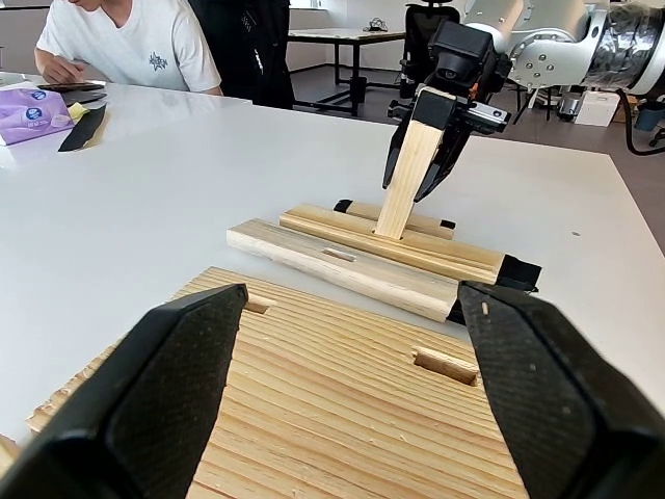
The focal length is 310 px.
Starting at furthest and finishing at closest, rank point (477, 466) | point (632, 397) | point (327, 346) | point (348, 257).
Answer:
1. point (348, 257)
2. point (327, 346)
3. point (477, 466)
4. point (632, 397)

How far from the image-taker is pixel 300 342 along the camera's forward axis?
19.7 centimetres

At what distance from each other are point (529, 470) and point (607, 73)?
0.330m

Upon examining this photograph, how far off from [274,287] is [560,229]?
0.323 m

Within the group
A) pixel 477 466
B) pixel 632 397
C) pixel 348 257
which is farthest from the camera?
pixel 348 257

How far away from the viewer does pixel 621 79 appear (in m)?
0.253

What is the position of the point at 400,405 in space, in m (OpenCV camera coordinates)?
(0.030, 0.071, 0.166)

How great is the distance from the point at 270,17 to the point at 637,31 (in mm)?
1205

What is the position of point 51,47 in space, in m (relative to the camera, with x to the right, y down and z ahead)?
(-0.829, -0.635, 0.876)

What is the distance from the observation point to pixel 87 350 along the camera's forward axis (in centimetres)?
21.8

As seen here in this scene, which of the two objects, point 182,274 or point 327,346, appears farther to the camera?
point 182,274

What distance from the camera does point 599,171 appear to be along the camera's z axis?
0.491m

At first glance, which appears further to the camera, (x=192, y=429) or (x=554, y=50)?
(x=554, y=50)

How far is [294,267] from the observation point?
28.8cm

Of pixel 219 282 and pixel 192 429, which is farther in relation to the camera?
pixel 219 282

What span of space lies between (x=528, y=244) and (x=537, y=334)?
0.311 metres

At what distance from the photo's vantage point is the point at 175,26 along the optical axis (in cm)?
86.2

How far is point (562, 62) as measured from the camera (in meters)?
0.259

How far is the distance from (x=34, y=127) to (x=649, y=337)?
33.93 inches

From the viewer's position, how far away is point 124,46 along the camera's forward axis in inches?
34.17

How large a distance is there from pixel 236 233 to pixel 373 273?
0.464 feet

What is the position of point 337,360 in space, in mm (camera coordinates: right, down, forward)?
(-3, 54, 188)

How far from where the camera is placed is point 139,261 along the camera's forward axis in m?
0.295
